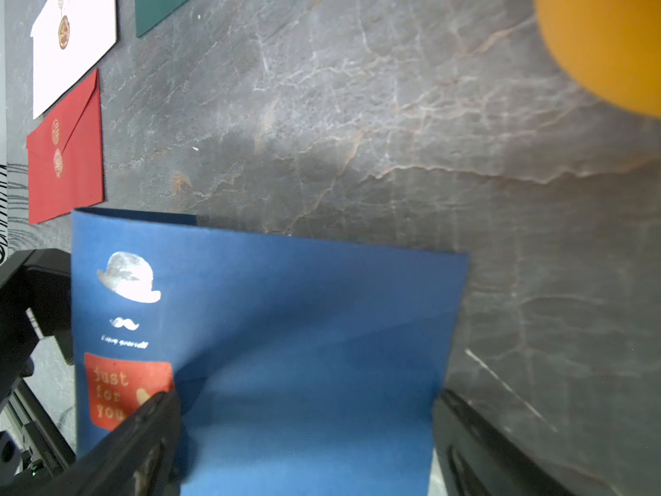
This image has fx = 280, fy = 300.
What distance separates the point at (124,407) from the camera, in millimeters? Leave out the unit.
91
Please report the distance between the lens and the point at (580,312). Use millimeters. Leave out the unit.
84
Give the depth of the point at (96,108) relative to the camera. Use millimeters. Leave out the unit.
227
